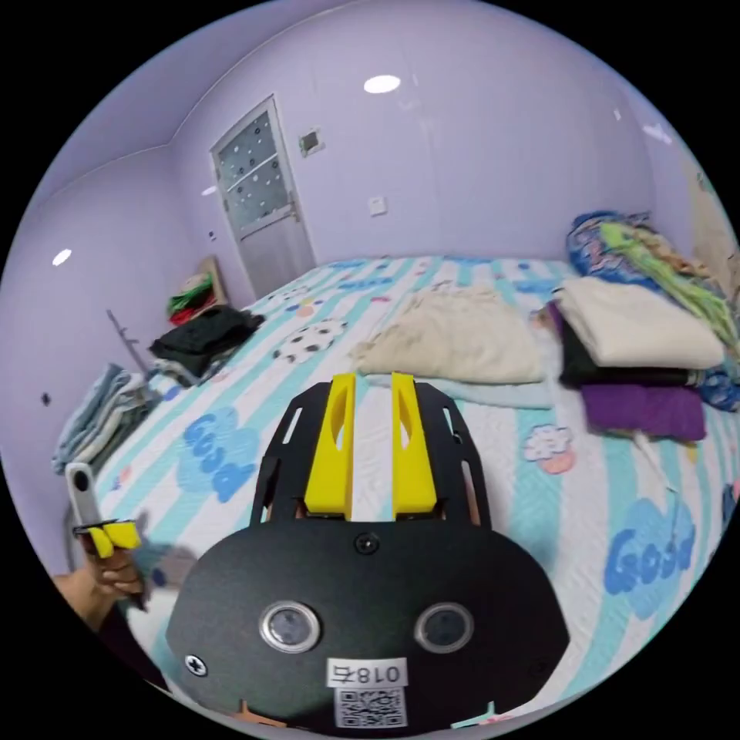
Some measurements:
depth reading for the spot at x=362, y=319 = 532 mm.
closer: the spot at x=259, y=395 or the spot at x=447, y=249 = The spot at x=259, y=395.
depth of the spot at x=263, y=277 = 1609 mm.
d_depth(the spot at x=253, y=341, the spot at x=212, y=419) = 227 mm.
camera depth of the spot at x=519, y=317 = 313 mm.
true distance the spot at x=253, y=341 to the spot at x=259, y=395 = 272 mm.
